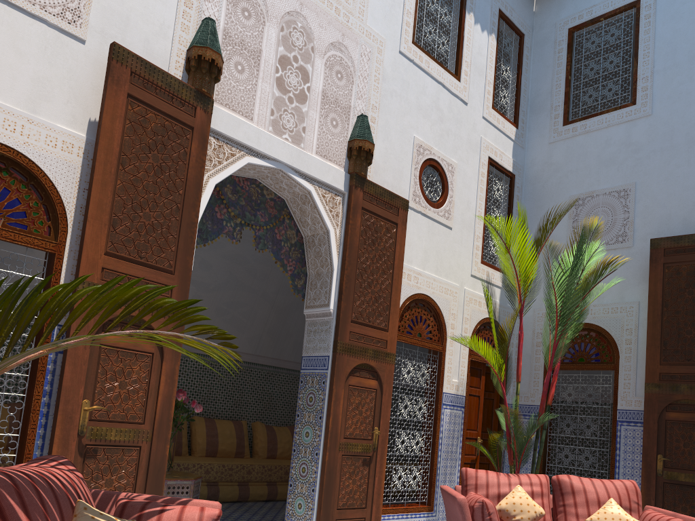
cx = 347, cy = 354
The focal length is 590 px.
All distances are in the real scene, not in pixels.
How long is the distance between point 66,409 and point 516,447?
285 centimetres

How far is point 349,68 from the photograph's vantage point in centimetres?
401

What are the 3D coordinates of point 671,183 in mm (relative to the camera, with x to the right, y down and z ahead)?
(2570, -1356, 4715)

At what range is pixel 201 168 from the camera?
3.12m

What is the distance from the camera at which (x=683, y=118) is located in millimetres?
4726

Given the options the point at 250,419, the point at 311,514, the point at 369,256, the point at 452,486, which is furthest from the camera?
the point at 250,419

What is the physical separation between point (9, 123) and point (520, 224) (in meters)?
3.07

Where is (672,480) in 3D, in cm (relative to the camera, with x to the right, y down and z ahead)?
(236, 91, 430)

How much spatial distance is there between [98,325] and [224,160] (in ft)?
5.49

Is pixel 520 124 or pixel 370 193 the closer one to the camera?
pixel 370 193

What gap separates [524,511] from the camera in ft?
11.3

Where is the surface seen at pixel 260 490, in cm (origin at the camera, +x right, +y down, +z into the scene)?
(-80, 124, 542)

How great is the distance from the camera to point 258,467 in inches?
214

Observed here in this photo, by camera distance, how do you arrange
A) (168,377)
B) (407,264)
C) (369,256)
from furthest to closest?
(407,264), (369,256), (168,377)

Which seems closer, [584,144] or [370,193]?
[370,193]

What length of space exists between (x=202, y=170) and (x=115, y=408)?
1.31 meters

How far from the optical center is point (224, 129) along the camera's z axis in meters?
3.29

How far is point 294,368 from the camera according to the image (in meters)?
6.62

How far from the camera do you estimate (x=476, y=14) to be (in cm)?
514

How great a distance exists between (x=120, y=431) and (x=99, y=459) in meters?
0.16

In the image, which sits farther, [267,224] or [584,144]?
[584,144]

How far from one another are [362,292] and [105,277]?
68.6 inches

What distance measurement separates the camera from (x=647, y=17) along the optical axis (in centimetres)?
505
